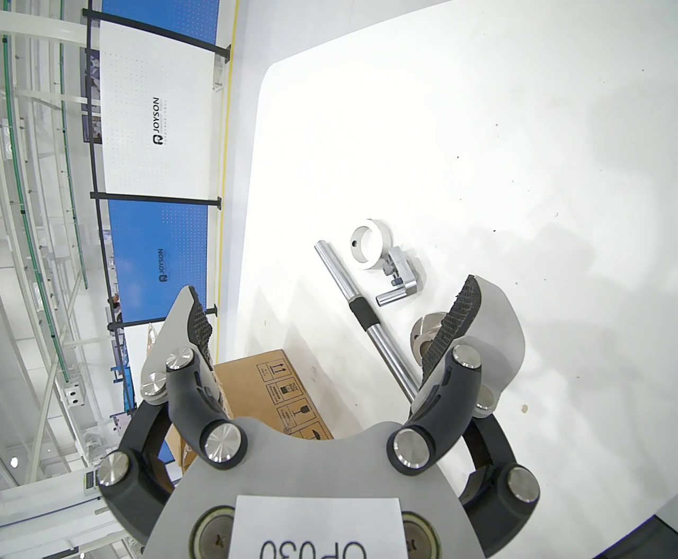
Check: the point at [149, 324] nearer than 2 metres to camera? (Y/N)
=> N
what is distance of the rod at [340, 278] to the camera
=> approx. 0.281 metres
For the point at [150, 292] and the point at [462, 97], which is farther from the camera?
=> the point at [150, 292]
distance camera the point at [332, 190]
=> approx. 0.301 metres
